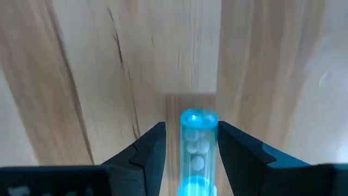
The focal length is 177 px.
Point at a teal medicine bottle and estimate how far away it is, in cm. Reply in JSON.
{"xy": [198, 150], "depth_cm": 11.3}
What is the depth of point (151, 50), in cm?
10.2
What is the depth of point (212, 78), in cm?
10.7
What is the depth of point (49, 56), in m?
0.104
